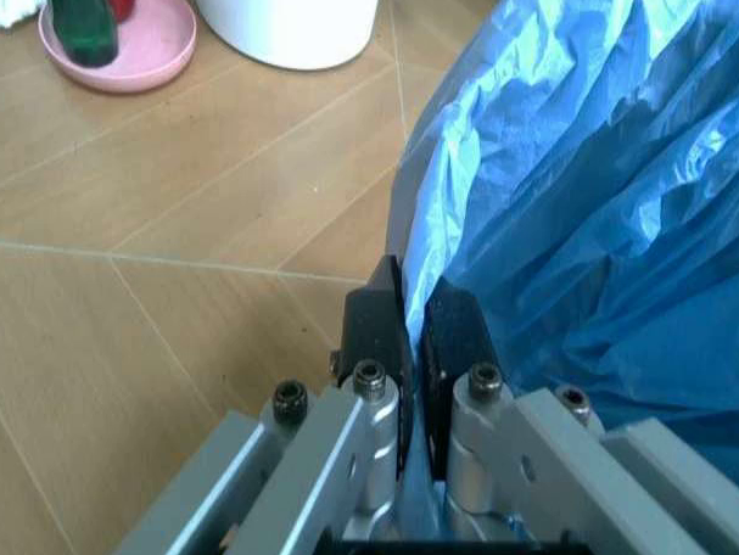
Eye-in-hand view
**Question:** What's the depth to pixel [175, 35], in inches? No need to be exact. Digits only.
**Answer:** 26

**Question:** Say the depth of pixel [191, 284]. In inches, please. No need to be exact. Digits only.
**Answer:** 20

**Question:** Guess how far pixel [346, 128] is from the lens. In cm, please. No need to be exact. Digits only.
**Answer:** 68

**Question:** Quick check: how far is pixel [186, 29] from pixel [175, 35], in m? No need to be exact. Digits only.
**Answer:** 0.02

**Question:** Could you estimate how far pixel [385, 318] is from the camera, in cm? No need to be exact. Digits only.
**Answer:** 10

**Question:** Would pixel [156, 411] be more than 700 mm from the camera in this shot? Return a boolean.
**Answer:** False

